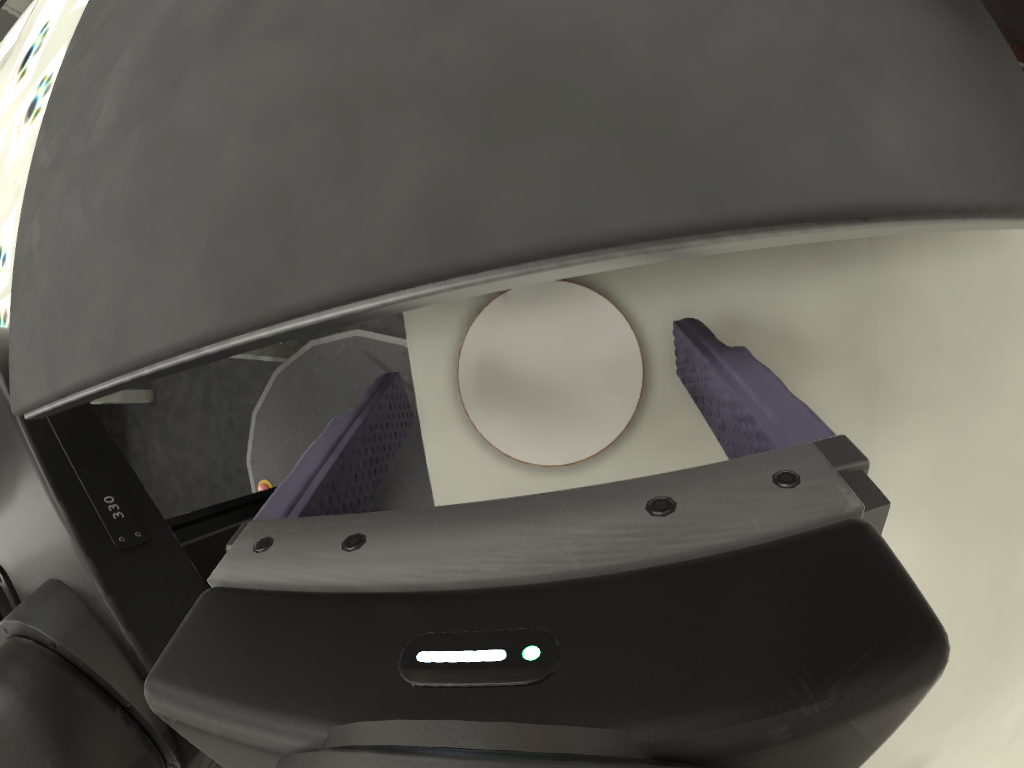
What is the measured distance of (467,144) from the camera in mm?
114

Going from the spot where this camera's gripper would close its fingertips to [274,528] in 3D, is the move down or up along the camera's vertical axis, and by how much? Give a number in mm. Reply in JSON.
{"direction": "down", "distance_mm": 33}

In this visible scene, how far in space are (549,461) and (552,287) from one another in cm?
8.7

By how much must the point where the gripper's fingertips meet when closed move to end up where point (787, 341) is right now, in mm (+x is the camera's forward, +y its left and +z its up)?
(31, -135, 18)

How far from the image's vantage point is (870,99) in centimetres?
9.5

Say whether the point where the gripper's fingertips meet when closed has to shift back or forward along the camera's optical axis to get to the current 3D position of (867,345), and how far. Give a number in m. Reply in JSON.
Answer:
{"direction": "forward", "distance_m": 0.023}

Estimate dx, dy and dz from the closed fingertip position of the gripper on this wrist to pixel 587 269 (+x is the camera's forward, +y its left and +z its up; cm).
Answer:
(-5.8, -1.1, 2.8)

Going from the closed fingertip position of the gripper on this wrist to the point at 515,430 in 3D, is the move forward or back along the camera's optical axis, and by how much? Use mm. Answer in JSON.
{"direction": "forward", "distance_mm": 48}

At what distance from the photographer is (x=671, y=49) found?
10.5 centimetres

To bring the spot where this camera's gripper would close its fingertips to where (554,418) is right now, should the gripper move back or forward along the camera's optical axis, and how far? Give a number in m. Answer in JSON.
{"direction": "forward", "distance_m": 0.045}

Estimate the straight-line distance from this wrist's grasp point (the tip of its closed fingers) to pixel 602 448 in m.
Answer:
0.065

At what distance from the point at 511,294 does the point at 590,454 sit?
9.0cm

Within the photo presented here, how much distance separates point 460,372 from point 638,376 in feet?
0.294

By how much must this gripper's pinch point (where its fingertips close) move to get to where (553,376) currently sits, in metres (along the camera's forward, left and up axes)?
(0.045, -0.010, -0.001)

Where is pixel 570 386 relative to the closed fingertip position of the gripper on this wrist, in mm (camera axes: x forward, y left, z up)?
(44, -18, -6)

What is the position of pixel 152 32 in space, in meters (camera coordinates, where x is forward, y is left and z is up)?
(0.142, 0.188, 0.184)

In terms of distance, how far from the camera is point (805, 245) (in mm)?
214

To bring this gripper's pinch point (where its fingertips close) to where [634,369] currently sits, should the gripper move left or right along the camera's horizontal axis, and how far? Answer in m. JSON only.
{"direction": "right", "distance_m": 0.050}

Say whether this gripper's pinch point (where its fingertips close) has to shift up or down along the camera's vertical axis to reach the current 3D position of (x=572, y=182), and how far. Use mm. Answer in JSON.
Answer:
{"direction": "up", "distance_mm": 46}

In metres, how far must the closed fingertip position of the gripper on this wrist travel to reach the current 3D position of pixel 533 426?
0.053
